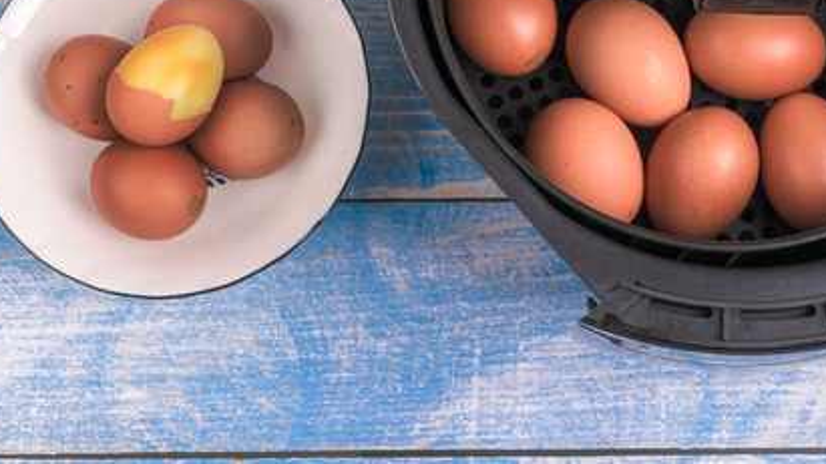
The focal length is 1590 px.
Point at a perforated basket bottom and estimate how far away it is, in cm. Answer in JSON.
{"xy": [678, 11], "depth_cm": 66.7}
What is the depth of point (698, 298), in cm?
54.9
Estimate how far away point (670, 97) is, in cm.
64.0
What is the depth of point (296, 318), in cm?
70.8
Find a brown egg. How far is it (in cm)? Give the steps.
Position in the image: (754, 53)
Edges: (686, 49), (824, 57)
Size in the image = sqrt((824 - 686)**2 + (57 - 49)**2) = 138 px
Real size ~ 5.6 cm
Depth = focal length * real size / size in the image = 1590 * 5.6 / 138 = 64.5 cm
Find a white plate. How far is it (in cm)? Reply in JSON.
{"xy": [121, 9], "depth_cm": 71.1}
